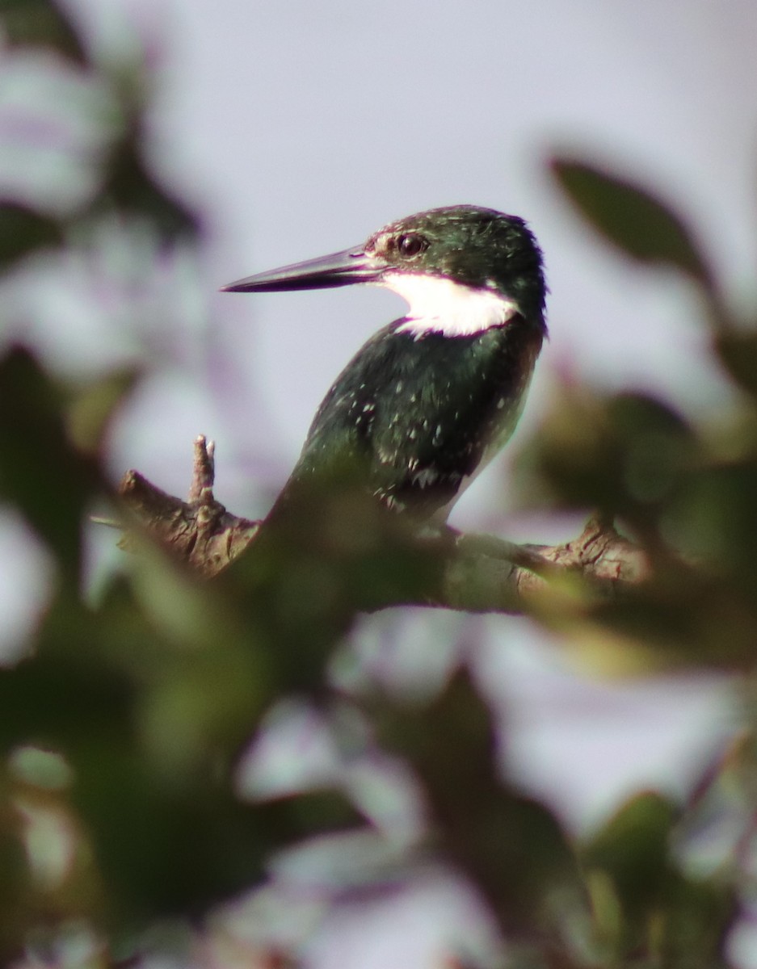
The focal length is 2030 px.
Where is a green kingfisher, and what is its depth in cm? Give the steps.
Location: (430, 354)
Edges: (383, 502), (476, 208)
Size in pixels = √((476 − 383)² + (502 − 208)²) = 308 px
Real size ≈ 9.1 cm
Distance = focal length × real size ÷ size in pixels = 2030 × 9.1 ÷ 308 = 60.0 cm
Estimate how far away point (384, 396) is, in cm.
58.3
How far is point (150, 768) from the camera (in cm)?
28.2
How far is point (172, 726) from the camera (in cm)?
28.1
